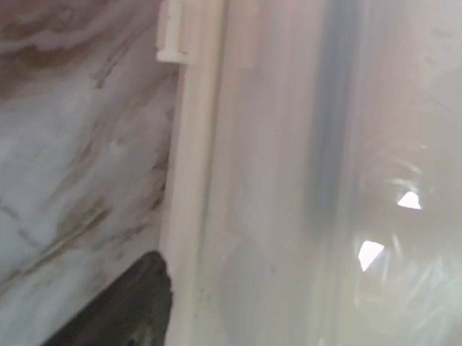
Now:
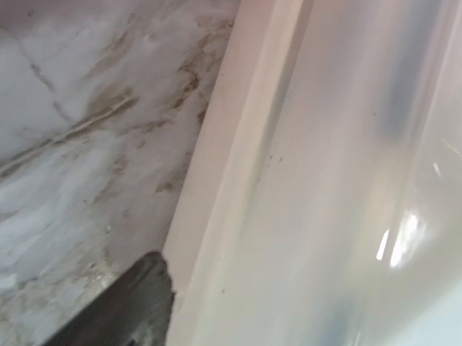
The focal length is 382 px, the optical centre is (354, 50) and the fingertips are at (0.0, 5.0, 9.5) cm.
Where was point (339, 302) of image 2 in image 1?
out of view
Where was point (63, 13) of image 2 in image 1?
[21, 135]
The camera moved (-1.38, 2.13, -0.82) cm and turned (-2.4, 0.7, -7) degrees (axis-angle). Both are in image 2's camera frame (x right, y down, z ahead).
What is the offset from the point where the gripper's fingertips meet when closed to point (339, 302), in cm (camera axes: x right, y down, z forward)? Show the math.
Match in image 1: out of view, so can't triangulate
Depth by eye ≈ 9.3 cm
Right of the camera ≈ -0.4 cm
Down from the camera ≈ 5.8 cm
From the fingertips = (right, down, depth) - fingertips = (-0.4, 5.8, 9.3) - (0.0, 5.0, 9.5) = (-0.4, 0.8, -0.2) cm
If I closed now, would that point be between the fingertips? yes
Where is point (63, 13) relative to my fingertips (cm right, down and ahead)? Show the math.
Match in image 1: (21, 135)
Lens distortion: small, but non-square pixels can throw off triangulation
Depth by eye ≈ 14.6 cm
Right of the camera = (x - centre x) · depth / focal length = (63 - 354) · 14.6 / 382 = -11.1 cm
Down from the camera = (y - centre y) · depth / focal length = (13 - 50) · 14.6 / 382 = -1.4 cm
From the fingertips = (right, down, depth) - fingertips = (-11.1, -1.4, 14.6) - (0.0, 5.0, 9.5) = (-11.1, -6.4, 5.1) cm
If I closed now, would that point be between the fingertips? no
